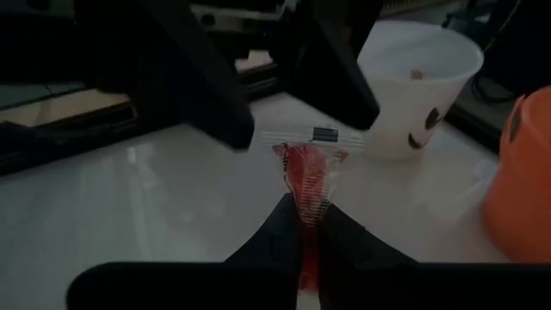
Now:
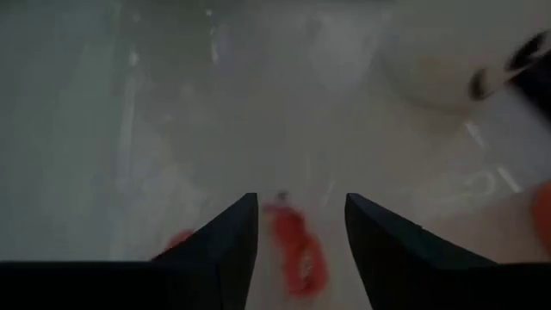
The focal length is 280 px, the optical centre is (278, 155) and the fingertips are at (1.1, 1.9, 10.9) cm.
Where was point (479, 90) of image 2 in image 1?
[416, 144]
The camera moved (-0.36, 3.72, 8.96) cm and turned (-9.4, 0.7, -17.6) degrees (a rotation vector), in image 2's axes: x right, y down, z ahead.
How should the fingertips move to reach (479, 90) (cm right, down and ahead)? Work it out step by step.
Same point in image 1: (416, 144)
Lens distortion: small
Corrected for the turn = (416, 144) rotated by (9.4, -0.7, 17.6) degrees = (417, 141)
Shift in x = 417 − 479 = -62 px
Pixels from centre = 417 − 278 = 139 px
Depth = (focal length × move right − pixels from centre × move ahead) ÷ shift = (280 × (-0.36) − 139 × 8.96) ÷ (-62) = (-100.8 − 1245.44) ÷ (-62) = -1346.24 ÷ (-62) = 21.7 cm
Right of the camera ≈ 15.8 cm
Down from the camera ≈ -5.1 cm
Offset = (right, down, depth) − fingertips = (15.8, -5.1, 21.7) − (1.1, 1.9, 10.9) = (14.7, -7.0, 10.8) cm
Is that point where the fingertips would close? no
